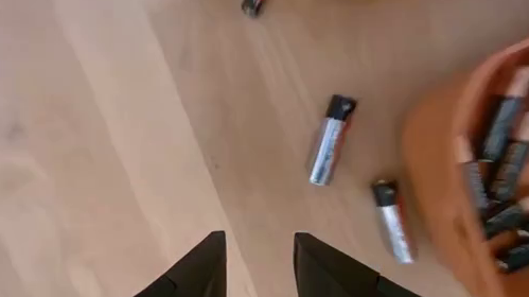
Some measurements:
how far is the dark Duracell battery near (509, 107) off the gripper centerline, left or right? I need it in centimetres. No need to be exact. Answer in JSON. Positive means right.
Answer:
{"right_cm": 14}
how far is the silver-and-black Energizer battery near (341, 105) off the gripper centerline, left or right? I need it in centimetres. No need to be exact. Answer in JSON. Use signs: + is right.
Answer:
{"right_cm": 5}
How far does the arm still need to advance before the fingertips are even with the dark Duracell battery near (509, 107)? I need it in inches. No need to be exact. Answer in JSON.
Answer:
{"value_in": 3}
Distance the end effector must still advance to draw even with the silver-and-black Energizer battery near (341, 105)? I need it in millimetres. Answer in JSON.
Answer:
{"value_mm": 98}
